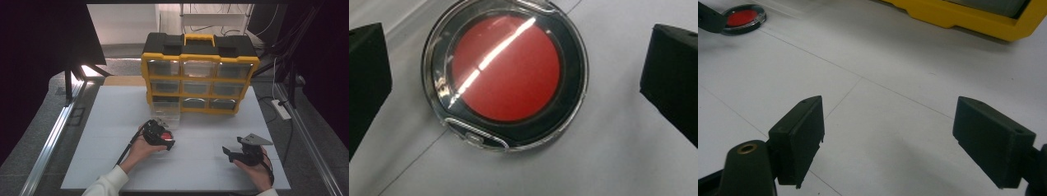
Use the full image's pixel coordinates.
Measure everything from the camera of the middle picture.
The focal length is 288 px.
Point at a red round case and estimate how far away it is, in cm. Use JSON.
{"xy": [504, 68], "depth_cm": 10.9}
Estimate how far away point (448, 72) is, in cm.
10.9
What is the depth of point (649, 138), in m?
0.111
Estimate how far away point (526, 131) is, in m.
0.103
